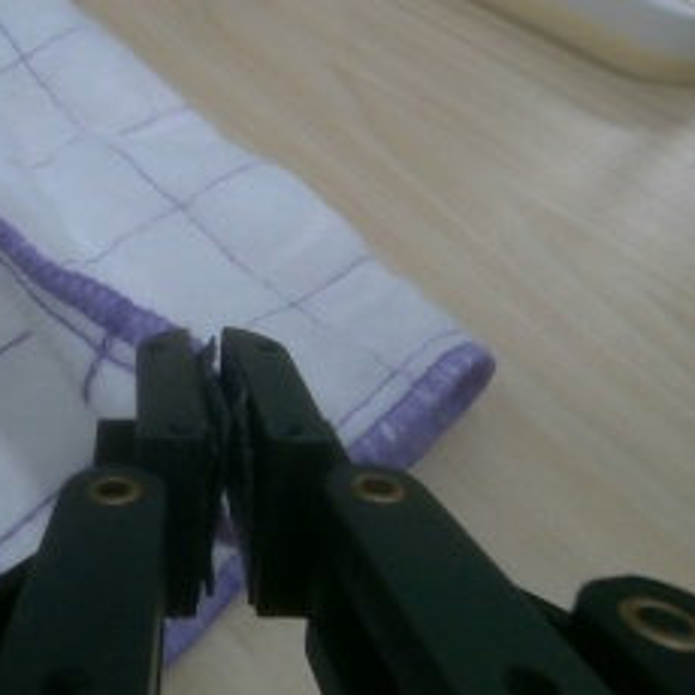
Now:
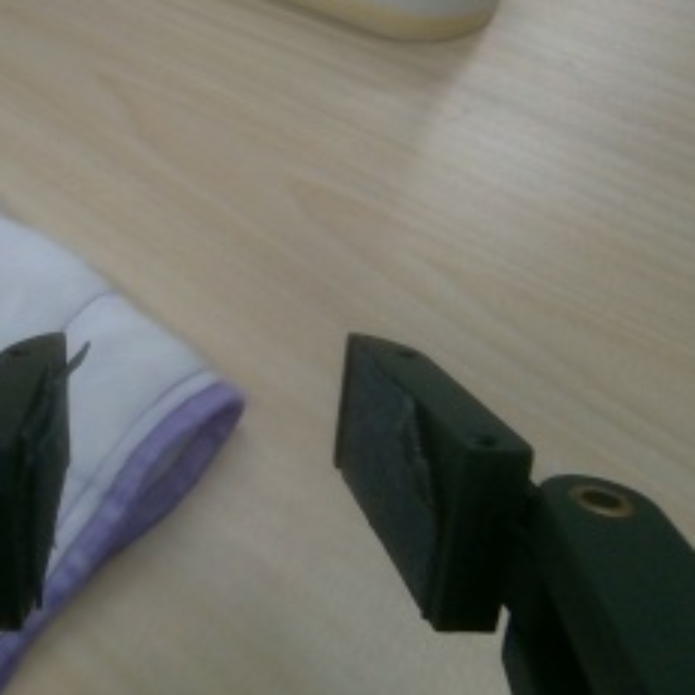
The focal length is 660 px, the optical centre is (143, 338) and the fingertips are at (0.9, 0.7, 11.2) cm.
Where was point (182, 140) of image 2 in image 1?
[413, 142]
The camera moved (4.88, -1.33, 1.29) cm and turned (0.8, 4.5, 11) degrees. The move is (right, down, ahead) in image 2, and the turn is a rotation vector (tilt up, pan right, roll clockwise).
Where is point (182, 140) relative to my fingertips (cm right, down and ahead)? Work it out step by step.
In image 1: (413, 142)
Lens distortion: small
Without the rotation = (413, 142) rotated by (-0.8, -4.5, -11) degrees = (314, 115)
Parallax in x = 314 - 182 = 132 px
Pixels from centre = 314 - 143 = 171 px
Depth = (focal length · move right - pixels from centre · move ahead) / parallax = (660 · 4.88 - 171 · 1.29) / 132 = (3220.8 - 220.59) / 132 = 3000.21 / 132 = 22.7 cm
Right of the camera = (x - centre x) · depth / focal length = (182 - 143) · 22.7 / 660 = 1.3 cm
Down from the camera = (y - centre y) · depth / focal length = (140 - 338) · 22.7 / 660 = -6.8 cm
From the fingertips = (right, down, depth) - fingertips = (1.3, -6.8, 22.7) - (0.9, 0.7, 11.2) = (0.4, -7.5, 11.5) cm
Between the fingers? no
